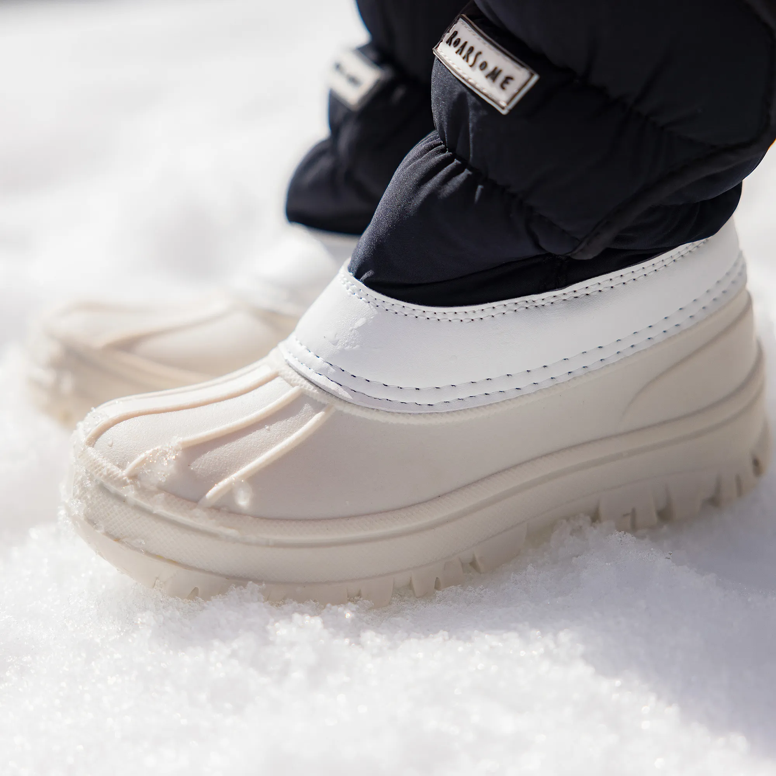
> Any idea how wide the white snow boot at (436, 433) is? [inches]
I'd put it at 3.1 inches.
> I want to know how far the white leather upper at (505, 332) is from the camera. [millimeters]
Looks like 353 millimeters.
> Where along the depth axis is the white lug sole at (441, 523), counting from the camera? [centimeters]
It's about 36.4 centimeters away.
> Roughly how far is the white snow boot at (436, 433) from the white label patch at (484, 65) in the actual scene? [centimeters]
It comes to 10.3 centimeters.
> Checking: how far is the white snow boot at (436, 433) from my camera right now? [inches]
It's 14.1 inches away.
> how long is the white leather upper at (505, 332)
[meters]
It comes to about 0.129 meters.
